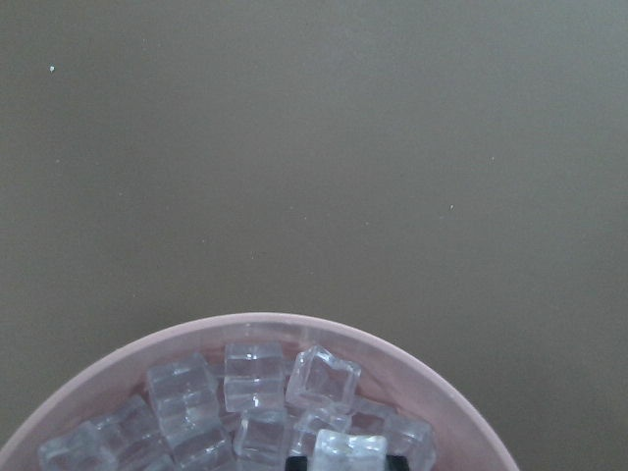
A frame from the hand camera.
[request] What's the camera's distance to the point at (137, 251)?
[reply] The point at (137, 251) sits about 25.7 centimetres away.
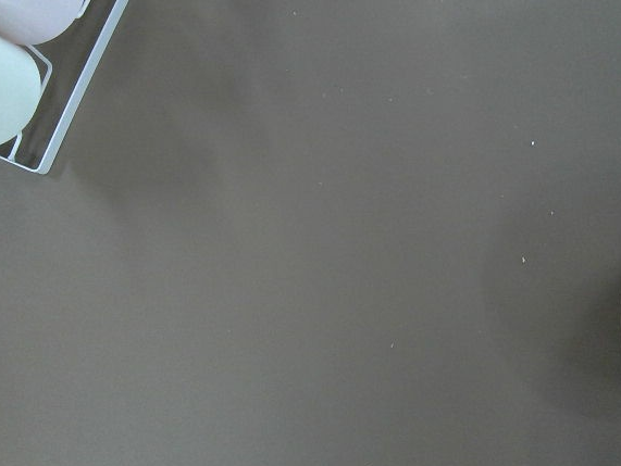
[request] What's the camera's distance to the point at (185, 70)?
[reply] The point at (185, 70) sits about 42.3 centimetres away.
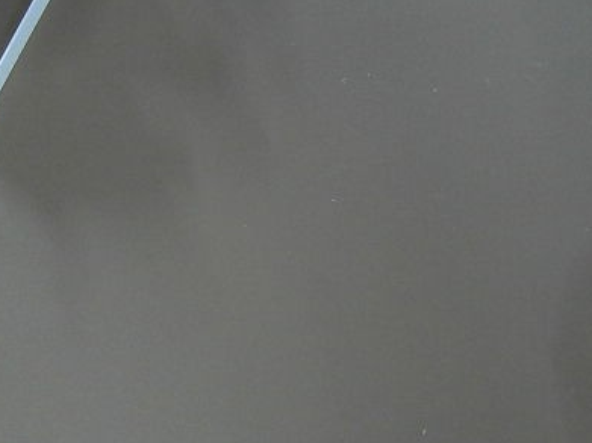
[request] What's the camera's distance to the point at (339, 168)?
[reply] The point at (339, 168) sits about 42.3 centimetres away.
